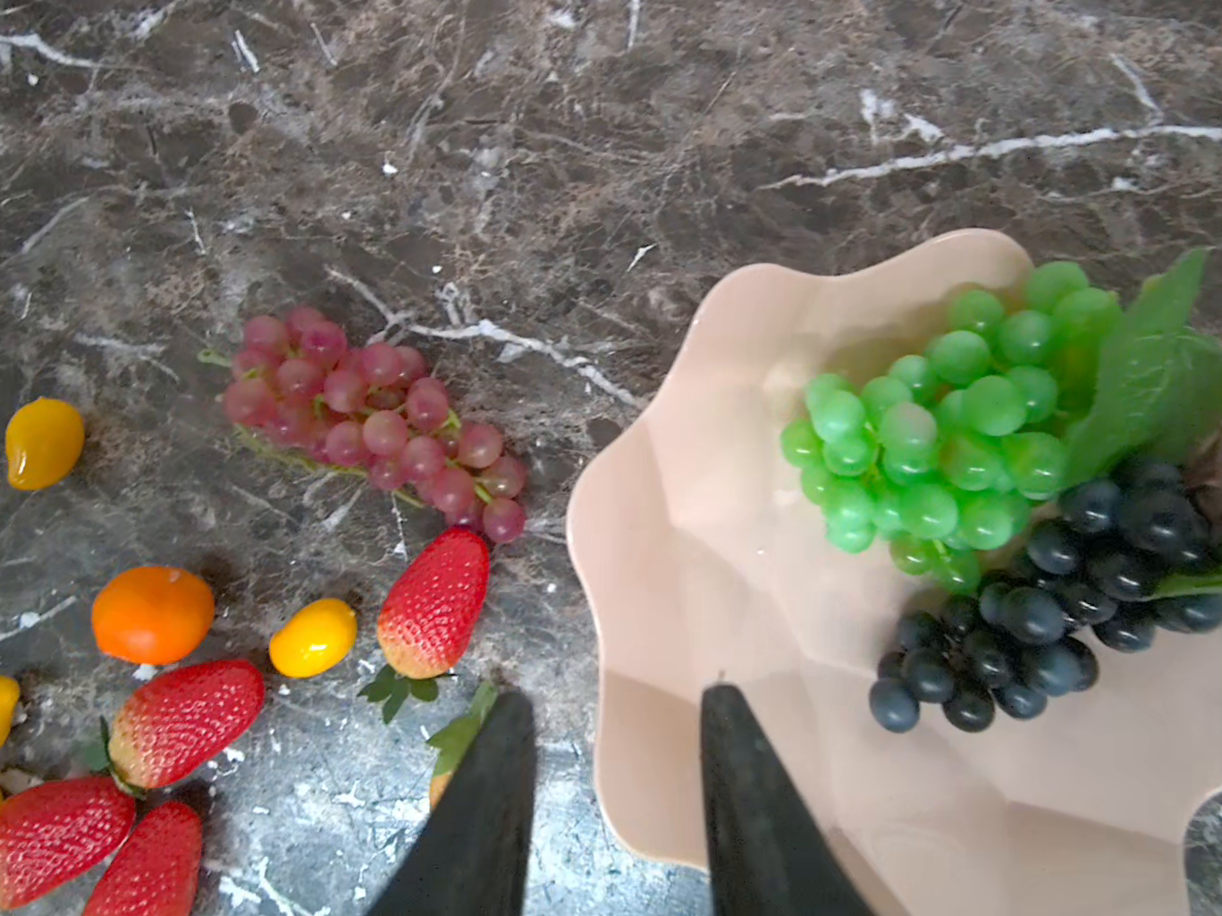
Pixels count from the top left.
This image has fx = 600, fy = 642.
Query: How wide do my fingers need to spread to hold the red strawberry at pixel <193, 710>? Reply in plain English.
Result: Approximately 3.9cm.
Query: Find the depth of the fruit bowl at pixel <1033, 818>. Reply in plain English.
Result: Approximately 22.7cm.
